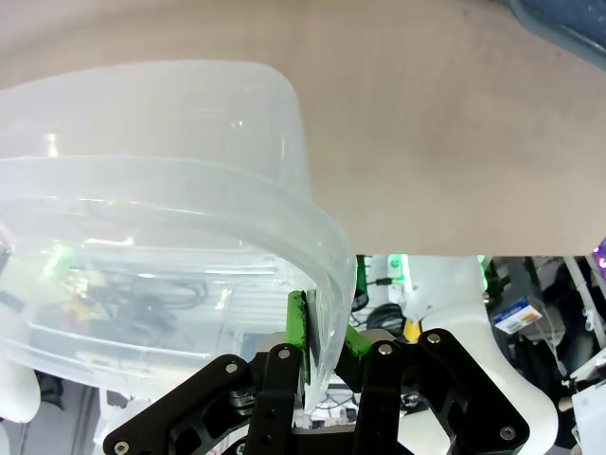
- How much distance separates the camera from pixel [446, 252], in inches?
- 15.4 inches.
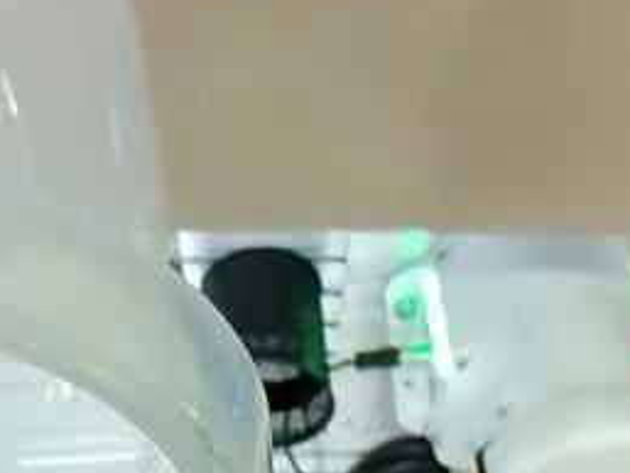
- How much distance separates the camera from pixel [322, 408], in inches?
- 20.8 inches.
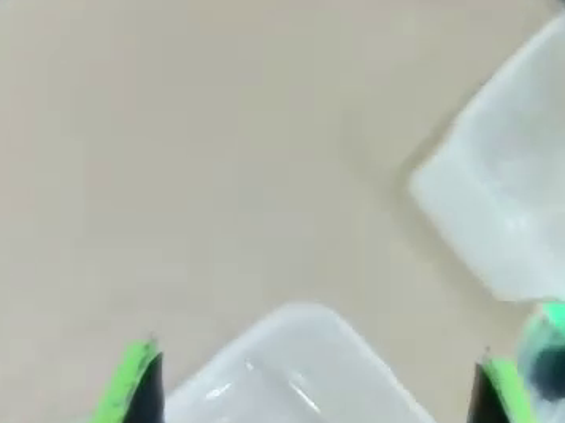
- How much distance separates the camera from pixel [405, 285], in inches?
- 20.6 inches.
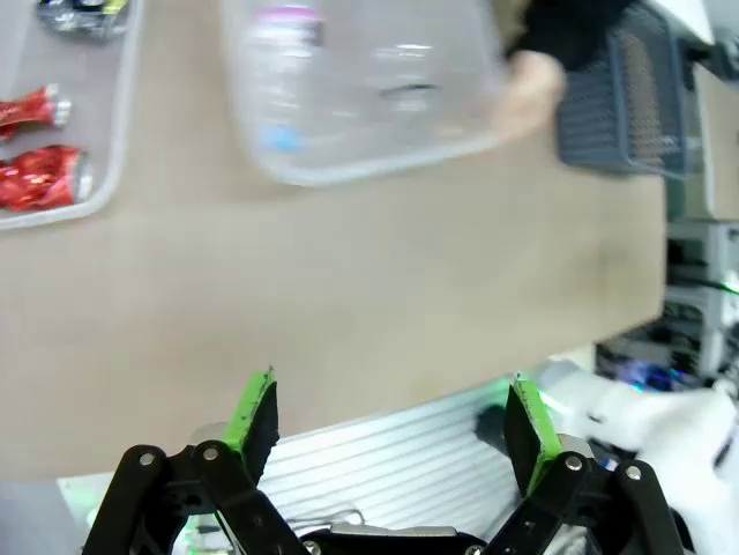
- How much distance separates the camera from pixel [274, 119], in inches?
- 16.3 inches.
